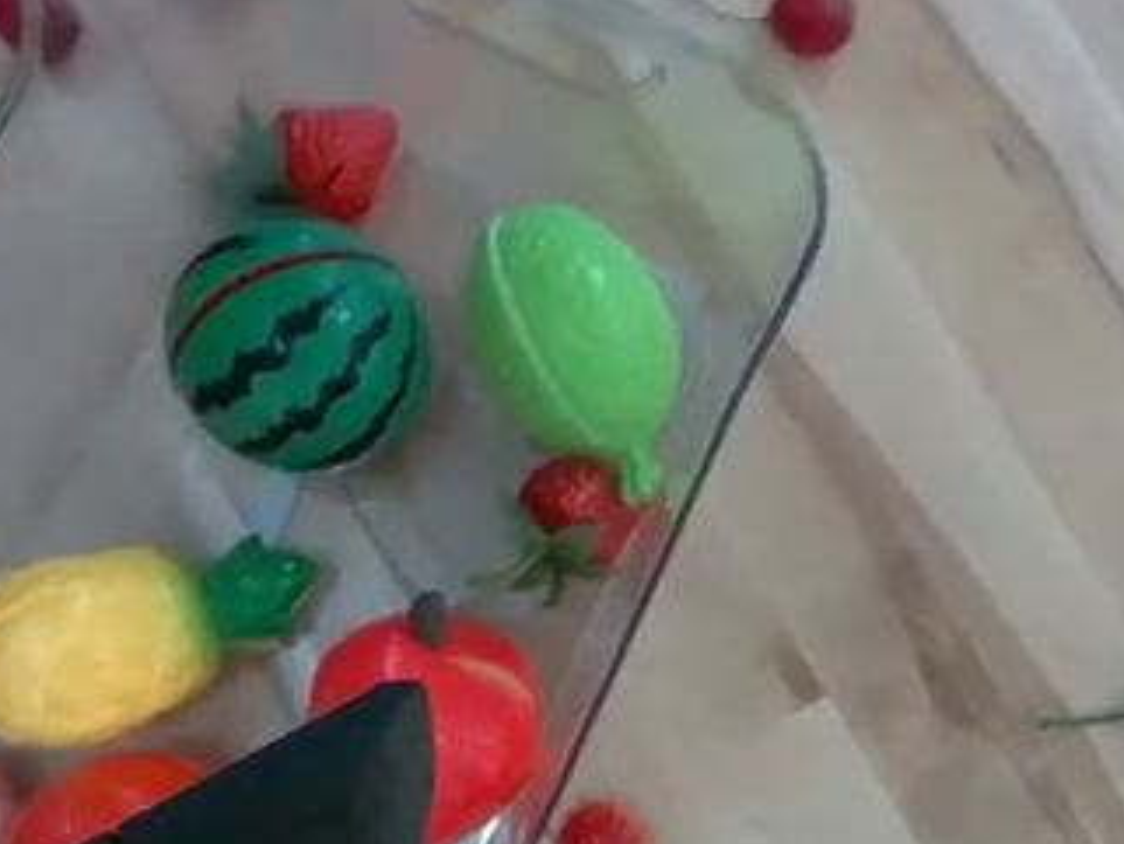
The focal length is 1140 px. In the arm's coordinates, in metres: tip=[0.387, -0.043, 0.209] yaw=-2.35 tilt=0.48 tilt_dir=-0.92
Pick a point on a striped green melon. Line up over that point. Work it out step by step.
Striped green melon: pixel (292, 316)
Where the gripper would land: (719, 689)
Offset right in the image ≈ -0.103 m
Offset up in the image ≈ 0.085 m
Image right, in the arm's axes = (cos(yaw), sin(yaw)) = (cos(-2.35), sin(-2.35)) = (-0.703, -0.711)
Image up, in the arm's axes = (-sin(yaw), cos(yaw)) = (0.711, -0.703)
Move = offset right × image right + offset up × image up = -0.103 × (-0.703, -0.711) + 0.085 × (0.711, -0.703) = (0.133, 0.013) m
Target = tip + move = (0.387, -0.043) + (0.133, 0.013) = (0.520, -0.030) m
Distance to move = √(0.133² + 0.013²) = 0.134 m
Lined up already (within 0.02 m)? 0.134 ≥ 0.02, so no
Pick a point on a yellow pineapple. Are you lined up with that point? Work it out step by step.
Yellow pineapple: pixel (96, 639)
Where the gripper would land: (719, 689)
Offset right in the image ≈ -0.146 m
Offset up in the image ≈ 0.012 m
Image right, in the arm's axes = (cos(yaw), sin(yaw)) = (cos(-2.35), sin(-2.35)) = (-0.703, -0.711)
Image up, in the arm's axes = (-sin(yaw), cos(yaw)) = (0.711, -0.703)
Move = offset right × image right + offset up × image up = -0.146 × (-0.703, -0.711) + 0.012 × (0.711, -0.703) = (0.111, 0.095) m
Target = tip + move = (0.387, -0.043) + (0.111, 0.095) = (0.498, 0.052) m
Distance to move = √(0.111² + 0.095²) = 0.146 m
Lined up (within 0.02 m)? 0.146 ≥ 0.02, so no
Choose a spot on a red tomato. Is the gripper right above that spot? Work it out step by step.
Red tomato: pixel (127, 782)
Where the gripper would land: (719, 689)
Offset right in the image ≈ -0.143 m
Offset up in the image ≈ -0.022 m
Image right, in the arm's axes = (cos(yaw), sin(yaw)) = (cos(-2.35), sin(-2.35)) = (-0.703, -0.711)
Image up, in the arm's axes = (-sin(yaw), cos(yaw)) = (0.711, -0.703)
Move = offset right × image right + offset up × image up = -0.143 × (-0.703, -0.711) + (-0.022) × (0.711, -0.703) = (0.085, 0.117) m
Target = tip + move = (0.387, -0.043) + (0.085, 0.117) = (0.472, 0.074) m
Distance to move = √(0.085² + 0.117²) = 0.145 m
Lined up (within 0.02 m)? 0.145 ≥ 0.02, so no
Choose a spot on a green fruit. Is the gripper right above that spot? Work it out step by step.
Green fruit: pixel (579, 341)
Where the gripper would land: (719, 689)
Offset right in the image ≈ -0.038 m
Offset up in the image ≈ 0.087 m
Image right, in the arm's axes = (cos(yaw), sin(yaw)) = (cos(-2.35), sin(-2.35)) = (-0.703, -0.711)
Image up, in the arm's axes = (-sin(yaw), cos(yaw)) = (0.711, -0.703)
Move = offset right × image right + offset up × image up = -0.038 × (-0.703, -0.711) + 0.087 × (0.711, -0.703) = (0.089, -0.034) m
Target = tip + move = (0.387, -0.043) + (0.089, -0.034) = (0.476, -0.077) m
Distance to move = √(0.089² + (-0.034)²) = 0.095 m
Lined up (within 0.02 m)? 0.095 ≥ 0.02, so no
